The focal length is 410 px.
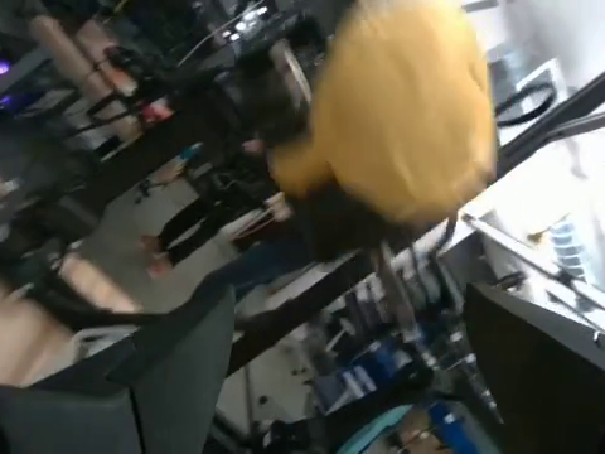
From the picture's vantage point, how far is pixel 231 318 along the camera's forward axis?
10.2cm

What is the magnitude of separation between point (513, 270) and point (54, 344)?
5.657m

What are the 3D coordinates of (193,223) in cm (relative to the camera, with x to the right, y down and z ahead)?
(-79.9, -2.2, 303.6)

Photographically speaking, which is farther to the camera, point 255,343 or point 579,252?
point 579,252

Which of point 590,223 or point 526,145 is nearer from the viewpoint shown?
point 526,145

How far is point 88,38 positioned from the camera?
179.2cm

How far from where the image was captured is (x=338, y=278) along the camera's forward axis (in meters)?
0.688

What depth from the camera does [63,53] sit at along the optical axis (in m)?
1.554

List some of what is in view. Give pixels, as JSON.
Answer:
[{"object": "yellow fruit", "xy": [397, 114]}]

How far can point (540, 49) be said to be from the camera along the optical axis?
2702mm

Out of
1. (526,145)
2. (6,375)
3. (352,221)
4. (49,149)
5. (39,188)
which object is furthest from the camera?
(49,149)

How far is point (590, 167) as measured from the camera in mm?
2954

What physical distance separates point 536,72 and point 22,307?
302.2 cm

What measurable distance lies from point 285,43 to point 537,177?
361.6 cm

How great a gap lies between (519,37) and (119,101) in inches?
104.80

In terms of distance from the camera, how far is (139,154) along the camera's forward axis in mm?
567

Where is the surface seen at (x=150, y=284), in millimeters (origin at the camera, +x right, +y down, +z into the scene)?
(-998, 379, 2720)

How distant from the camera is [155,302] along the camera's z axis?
264.0 cm
